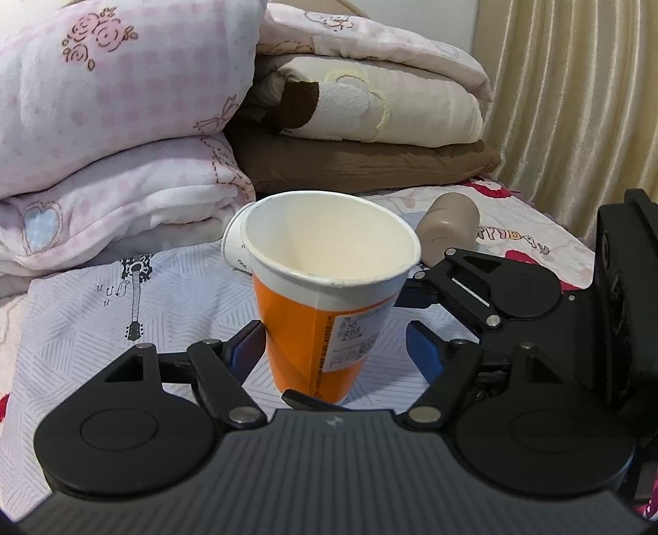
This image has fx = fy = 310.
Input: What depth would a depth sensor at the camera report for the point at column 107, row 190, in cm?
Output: Roughly 26.8 cm from the viewpoint.
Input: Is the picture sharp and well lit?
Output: Yes, it is evenly lit and mostly in clear focus.
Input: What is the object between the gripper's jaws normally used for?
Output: Holding drinks
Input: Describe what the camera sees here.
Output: A black gripper is open around an orange and white paper cup, with another cup lying behind it, a brownish object nearby, and folded bedding stacked in front of a curtain.
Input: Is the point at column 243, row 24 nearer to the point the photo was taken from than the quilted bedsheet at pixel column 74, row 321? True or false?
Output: false
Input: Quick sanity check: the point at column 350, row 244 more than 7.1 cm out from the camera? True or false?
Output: true
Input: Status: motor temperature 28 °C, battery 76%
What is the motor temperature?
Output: 28 °C
